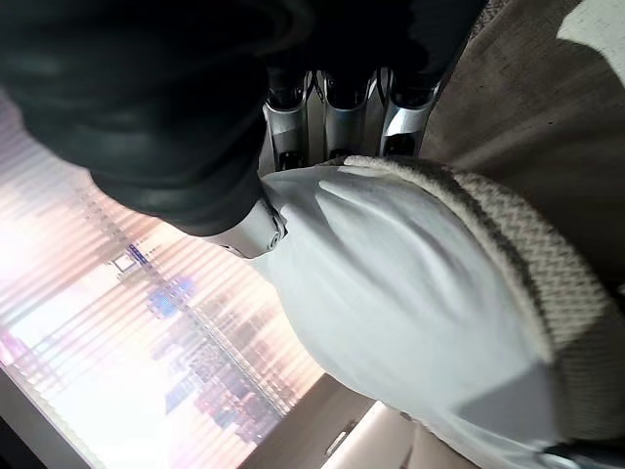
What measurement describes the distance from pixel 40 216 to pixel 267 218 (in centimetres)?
141.1

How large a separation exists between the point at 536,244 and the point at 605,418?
0.155 ft

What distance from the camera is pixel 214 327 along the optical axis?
4.336 feet

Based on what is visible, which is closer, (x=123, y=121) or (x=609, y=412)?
(x=123, y=121)

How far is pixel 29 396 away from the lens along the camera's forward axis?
1.072 m

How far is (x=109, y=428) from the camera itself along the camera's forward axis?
1.142 metres

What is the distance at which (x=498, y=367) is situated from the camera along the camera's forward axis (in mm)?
86

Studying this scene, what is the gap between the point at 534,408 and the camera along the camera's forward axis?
3.28 inches

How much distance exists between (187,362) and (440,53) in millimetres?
1382

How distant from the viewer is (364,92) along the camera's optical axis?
113mm

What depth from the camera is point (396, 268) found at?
86 mm

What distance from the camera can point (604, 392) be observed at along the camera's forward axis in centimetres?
7.6

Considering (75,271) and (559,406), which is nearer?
(559,406)

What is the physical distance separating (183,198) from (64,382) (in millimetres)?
1417

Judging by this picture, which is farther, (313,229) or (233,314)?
(233,314)

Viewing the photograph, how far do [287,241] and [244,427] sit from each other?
4.773ft

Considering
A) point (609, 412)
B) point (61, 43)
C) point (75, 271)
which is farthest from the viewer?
point (75, 271)

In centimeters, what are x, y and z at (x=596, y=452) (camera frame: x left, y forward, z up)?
(-7.6, 7.7, -5.2)

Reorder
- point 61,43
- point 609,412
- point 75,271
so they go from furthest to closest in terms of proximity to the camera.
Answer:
point 75,271, point 609,412, point 61,43

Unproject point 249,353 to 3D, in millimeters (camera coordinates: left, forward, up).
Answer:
(210, 1364, -459)

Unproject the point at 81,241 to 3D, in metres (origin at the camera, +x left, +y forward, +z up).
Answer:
(0.820, 1.180, 0.028)

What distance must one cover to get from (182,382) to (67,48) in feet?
4.604

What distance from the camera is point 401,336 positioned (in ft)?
0.307
